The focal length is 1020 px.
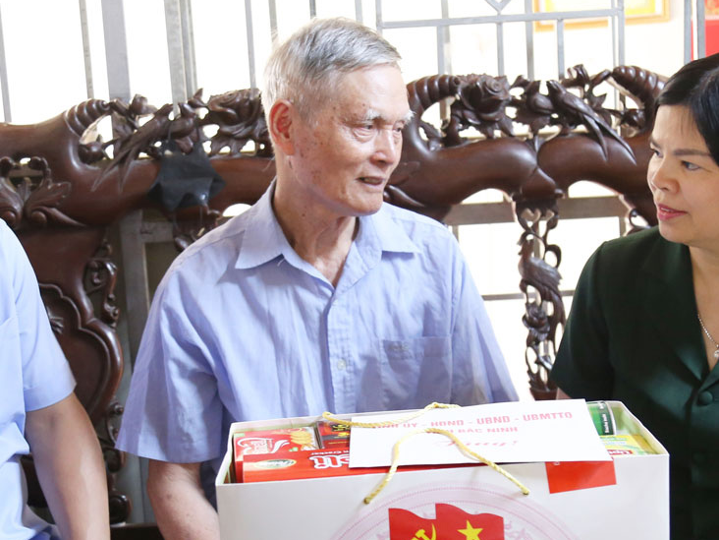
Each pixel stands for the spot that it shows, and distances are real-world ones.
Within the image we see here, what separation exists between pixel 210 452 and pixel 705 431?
0.72 metres

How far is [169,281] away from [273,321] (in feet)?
0.57

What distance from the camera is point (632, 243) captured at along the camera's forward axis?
1633mm

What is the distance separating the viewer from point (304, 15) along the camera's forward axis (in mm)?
3025

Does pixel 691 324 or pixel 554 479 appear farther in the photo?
pixel 691 324

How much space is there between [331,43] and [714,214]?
59 centimetres

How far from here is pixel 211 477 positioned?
64.0 inches

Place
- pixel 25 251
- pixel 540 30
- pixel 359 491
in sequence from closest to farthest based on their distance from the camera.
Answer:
pixel 359 491, pixel 25 251, pixel 540 30

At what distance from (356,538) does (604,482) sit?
0.67ft

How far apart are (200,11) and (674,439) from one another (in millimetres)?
2019

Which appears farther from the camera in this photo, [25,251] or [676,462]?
[25,251]

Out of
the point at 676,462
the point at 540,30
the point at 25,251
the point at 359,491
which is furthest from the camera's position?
the point at 540,30

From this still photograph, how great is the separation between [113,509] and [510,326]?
1812mm

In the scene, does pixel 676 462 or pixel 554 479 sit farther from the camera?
pixel 676 462

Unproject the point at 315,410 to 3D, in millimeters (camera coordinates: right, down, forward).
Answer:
(-68, 218, 1570)

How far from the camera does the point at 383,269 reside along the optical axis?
5.28ft

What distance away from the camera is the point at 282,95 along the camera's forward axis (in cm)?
157

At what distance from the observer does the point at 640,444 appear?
0.88m

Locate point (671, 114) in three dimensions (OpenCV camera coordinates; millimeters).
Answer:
(429, -213, 1456)

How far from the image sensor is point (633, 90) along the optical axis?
2.02 metres

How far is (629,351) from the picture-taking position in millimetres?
1546

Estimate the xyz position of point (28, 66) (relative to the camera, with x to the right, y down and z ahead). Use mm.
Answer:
(-769, -473, 2342)

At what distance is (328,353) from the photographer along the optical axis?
157cm
